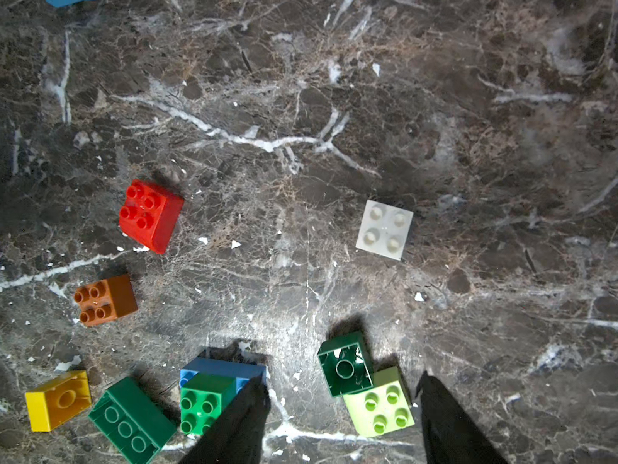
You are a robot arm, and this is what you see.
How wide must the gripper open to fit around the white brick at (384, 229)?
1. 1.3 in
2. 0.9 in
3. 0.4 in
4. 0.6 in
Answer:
1
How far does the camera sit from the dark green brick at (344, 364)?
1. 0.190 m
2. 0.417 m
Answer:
1
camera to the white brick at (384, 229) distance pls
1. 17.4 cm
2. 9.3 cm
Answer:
1
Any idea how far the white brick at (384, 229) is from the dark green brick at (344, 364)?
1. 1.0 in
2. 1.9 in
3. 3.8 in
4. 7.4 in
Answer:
3
